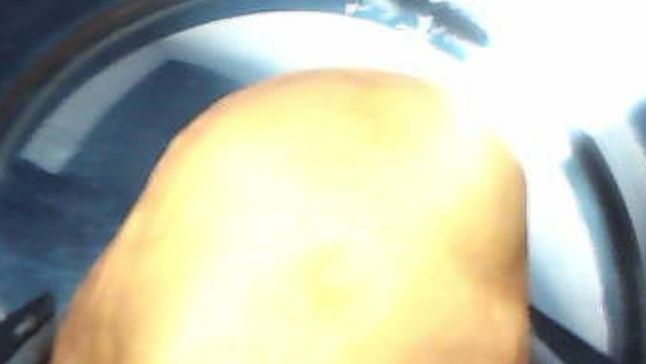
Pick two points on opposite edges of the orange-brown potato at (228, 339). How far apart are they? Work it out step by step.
Physical size: about 5.6 cm
Edge pixels: (55, 339), (529, 339)
Apparent size = 529 - 55 = 474 px
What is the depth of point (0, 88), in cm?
15.0
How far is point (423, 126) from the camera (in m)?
0.101
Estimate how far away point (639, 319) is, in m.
0.141
